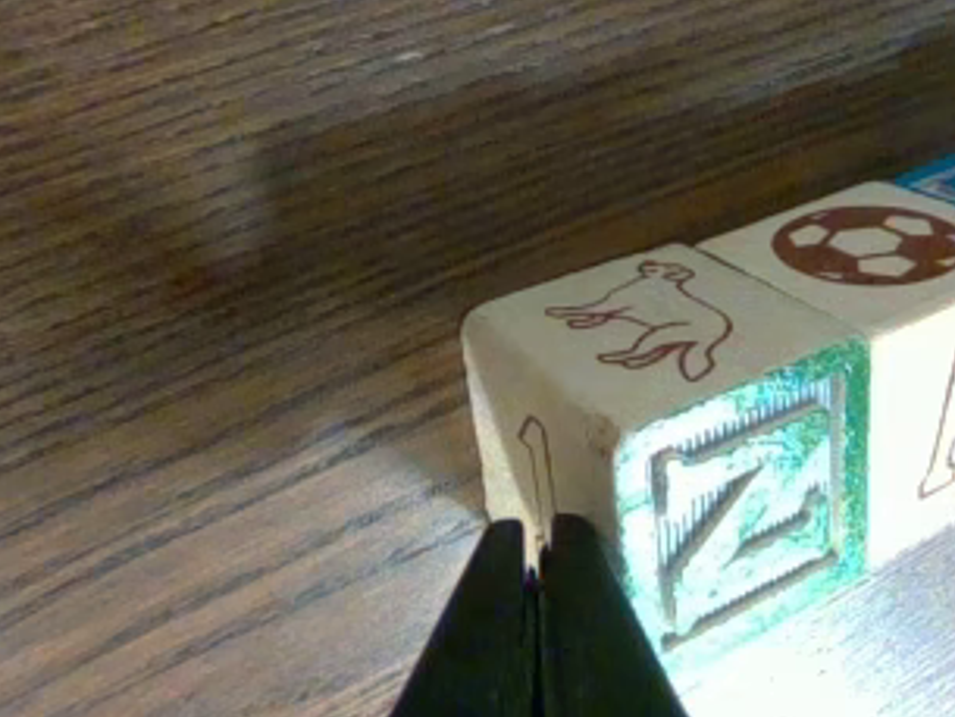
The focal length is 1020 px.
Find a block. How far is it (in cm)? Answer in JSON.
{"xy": [665, 386], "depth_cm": 9.4}
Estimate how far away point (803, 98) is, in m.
0.13
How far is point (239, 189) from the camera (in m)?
0.10
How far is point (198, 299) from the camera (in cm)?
9.6
